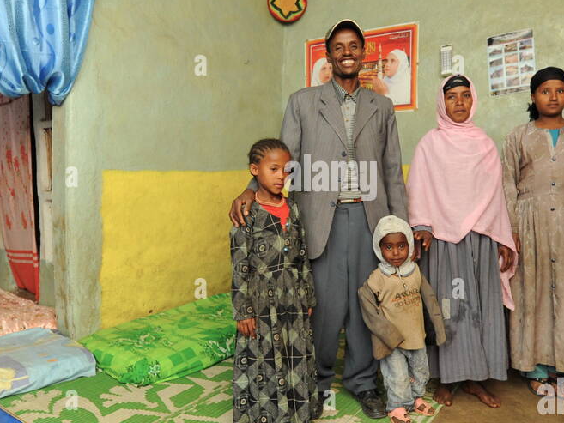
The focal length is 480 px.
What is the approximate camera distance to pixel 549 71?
8.52 ft

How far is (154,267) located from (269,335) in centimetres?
204

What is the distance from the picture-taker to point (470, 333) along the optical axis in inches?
99.2

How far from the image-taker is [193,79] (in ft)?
13.9

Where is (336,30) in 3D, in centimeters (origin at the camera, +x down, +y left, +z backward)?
(-92, -29, -241)

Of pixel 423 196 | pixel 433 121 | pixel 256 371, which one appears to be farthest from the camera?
pixel 433 121

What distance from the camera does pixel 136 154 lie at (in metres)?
3.84

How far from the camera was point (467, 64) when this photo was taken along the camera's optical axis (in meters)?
4.03

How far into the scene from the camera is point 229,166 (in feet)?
15.2

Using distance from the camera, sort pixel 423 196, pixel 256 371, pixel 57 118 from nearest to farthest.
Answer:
pixel 256 371 < pixel 423 196 < pixel 57 118

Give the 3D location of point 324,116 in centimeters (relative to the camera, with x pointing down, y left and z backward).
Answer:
(-50, -24, -249)

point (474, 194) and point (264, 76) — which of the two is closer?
point (474, 194)

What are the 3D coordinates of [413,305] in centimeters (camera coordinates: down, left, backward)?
(47, -67, -232)

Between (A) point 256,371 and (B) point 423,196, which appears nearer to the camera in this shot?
(A) point 256,371

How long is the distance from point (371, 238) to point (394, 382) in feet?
2.46

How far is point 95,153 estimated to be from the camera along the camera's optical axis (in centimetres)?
358

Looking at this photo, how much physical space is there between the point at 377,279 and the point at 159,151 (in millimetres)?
2358

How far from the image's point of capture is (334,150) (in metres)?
2.47

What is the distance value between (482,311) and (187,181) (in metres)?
2.66

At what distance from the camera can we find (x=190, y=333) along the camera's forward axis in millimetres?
3470

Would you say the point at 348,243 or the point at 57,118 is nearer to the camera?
the point at 348,243

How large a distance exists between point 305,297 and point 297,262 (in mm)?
172

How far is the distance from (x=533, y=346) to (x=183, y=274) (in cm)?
277
